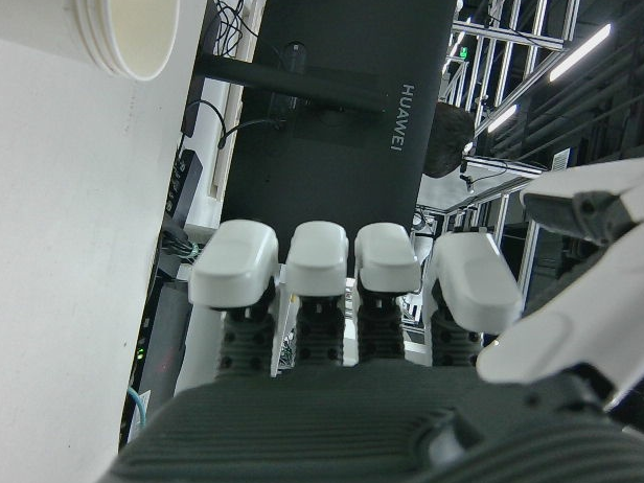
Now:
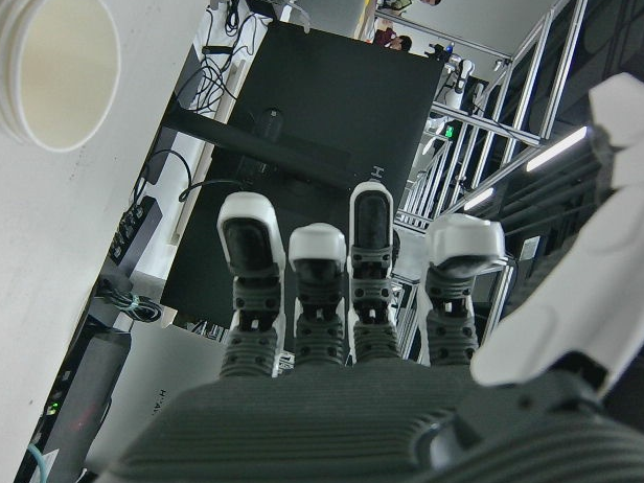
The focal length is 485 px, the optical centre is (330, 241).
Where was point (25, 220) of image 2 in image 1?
[96, 172]
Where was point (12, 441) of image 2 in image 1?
[115, 380]
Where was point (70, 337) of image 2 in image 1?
[147, 285]
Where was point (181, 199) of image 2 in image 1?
[220, 146]
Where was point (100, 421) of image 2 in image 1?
[180, 363]
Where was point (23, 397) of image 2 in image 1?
[118, 340]
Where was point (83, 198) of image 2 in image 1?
[139, 149]
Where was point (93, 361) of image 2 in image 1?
[166, 308]
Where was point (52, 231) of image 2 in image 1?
[119, 183]
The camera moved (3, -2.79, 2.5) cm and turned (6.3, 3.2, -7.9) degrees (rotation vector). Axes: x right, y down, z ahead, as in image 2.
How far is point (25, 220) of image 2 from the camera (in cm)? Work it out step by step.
Match in image 1: (96, 172)
Lens distortion: small
With the camera's turn undone = (96, 172) rotated by (-6.3, -3.2, 7.9) degrees = (73, 191)
Shift in x = 73 - 25 = 48 px
Pixels from centre = 73 - 330 = -257 px
Depth = (focal length * move right - pixels from centre * move ahead) / shift = (485 * 3 - (-257) * 2.5) / 48 = (1455 - (-642.5)) / 48 = 2097.5 / 48 = 43.7 cm
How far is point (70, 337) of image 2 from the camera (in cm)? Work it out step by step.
Match in image 1: (147, 285)
Lens distortion: small
With the camera's turn undone = (147, 285) rotated by (-6.3, -3.2, 7.9) degrees = (104, 312)
Shift in x = 104 - 70 = 34 px
Pixels from centre = 104 - 330 = -226 px
Depth = (focal length * move right - pixels from centre * move ahead) / shift = (485 * 3 - (-226) * 2.5) / 34 = (1455 - (-565)) / 34 = 2020 / 34 = 59.4 cm
